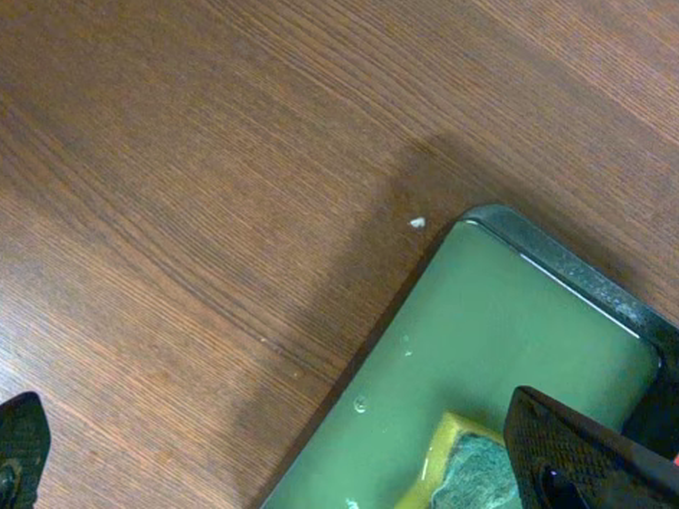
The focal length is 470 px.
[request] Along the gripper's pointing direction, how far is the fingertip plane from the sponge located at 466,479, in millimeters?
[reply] 122
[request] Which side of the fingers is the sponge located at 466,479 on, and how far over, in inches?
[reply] right: 4.5
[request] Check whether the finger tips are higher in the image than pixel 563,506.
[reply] yes
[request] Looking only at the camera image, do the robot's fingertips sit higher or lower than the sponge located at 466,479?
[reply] higher
